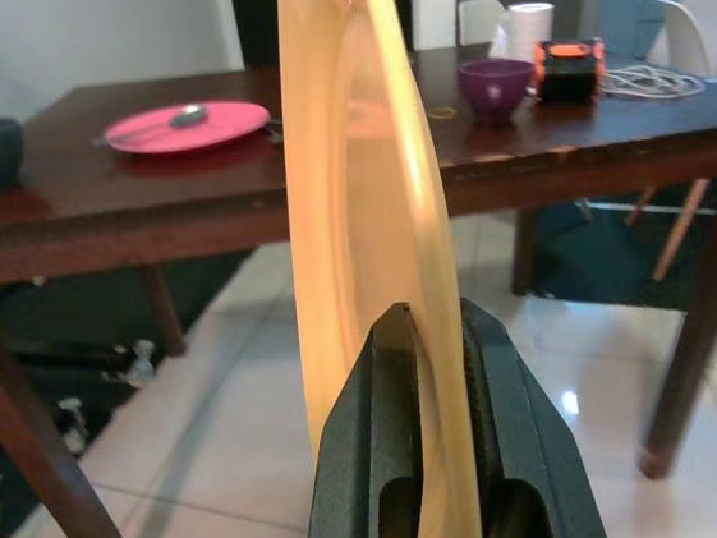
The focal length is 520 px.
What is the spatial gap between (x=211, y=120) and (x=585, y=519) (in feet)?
2.28

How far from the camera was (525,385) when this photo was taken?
7.7cm

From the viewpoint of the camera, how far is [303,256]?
7.94 inches

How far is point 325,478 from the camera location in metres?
0.07

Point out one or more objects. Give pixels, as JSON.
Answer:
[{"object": "purple bowl", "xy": [497, 81]}]

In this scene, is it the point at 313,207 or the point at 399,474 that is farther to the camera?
the point at 313,207

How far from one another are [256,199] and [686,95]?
22.35 inches

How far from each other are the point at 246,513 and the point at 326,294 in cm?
85.0

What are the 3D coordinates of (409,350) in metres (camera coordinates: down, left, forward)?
(0.013, -0.008, 0.083)

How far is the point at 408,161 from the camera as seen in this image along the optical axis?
0.07 meters

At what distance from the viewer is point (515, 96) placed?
0.60m

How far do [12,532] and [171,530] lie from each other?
0.898ft

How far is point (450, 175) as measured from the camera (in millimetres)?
505

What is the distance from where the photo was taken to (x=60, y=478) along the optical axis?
0.65 m

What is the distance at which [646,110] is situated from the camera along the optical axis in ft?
2.02

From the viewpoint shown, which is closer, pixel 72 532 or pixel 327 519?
pixel 327 519

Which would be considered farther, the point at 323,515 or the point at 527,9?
the point at 527,9

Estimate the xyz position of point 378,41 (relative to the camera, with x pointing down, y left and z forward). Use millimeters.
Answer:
(-33, -3, 73)
